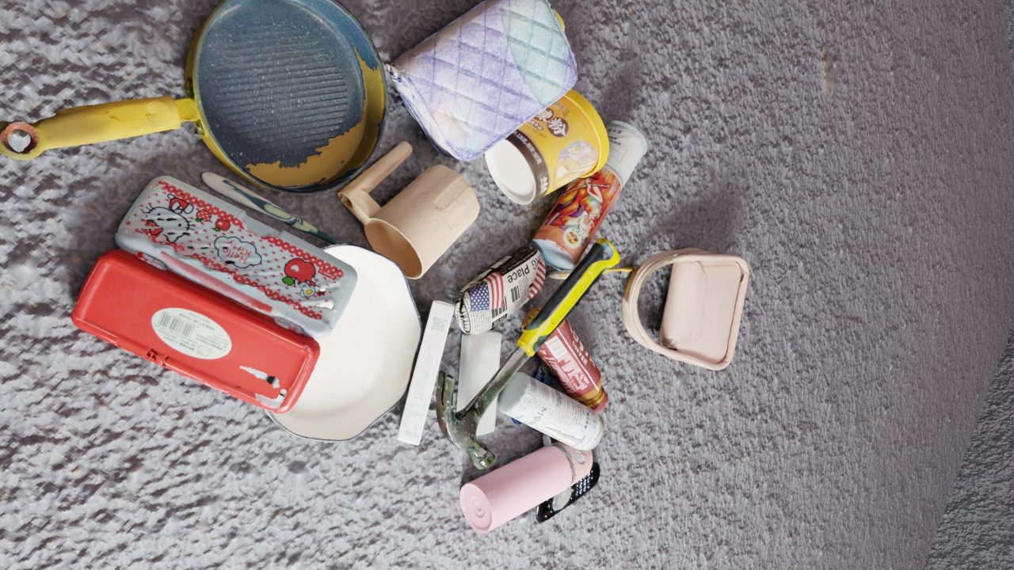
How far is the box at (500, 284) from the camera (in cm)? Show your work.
Opposite edges: (456, 323), (544, 259)
Actual size across the view ≈ 13.7 cm
Size in pixels = √((544 - 456)² + (323 - 259)²) = 109 px
Focal length ≈ 730 px
Depth = focal length × actual size / size in pixels = 730 × 13.7 / 109 = 91.8 cm
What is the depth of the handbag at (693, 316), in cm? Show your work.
Opposite edges: (623, 294), (741, 315)
Actual size across the view ≈ 19.0 cm
Size in pixels = √((741 - 623)² + (315 - 294)²) = 120 px
Depth = focal length × actual size / size in pixels = 730 × 19.0 / 120 = 115.6 cm
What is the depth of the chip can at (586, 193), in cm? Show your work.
Opposite edges: (634, 126), (546, 264)
Actual size across the view ≈ 22.3 cm
Size in pixels = √((634 - 546)² + (264 - 126)²) = 164 px
Depth = focal length × actual size / size in pixels = 730 × 22.3 / 164 = 99.3 cm
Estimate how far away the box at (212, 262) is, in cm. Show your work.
Opposite edges: (118, 226), (331, 332)
Actual size across the view ≈ 20.9 cm
Size in pixels = √((331 - 118)² + (332 - 226)²) = 238 px
Depth = focal length × actual size / size in pixels = 730 × 20.9 / 238 = 64.1 cm
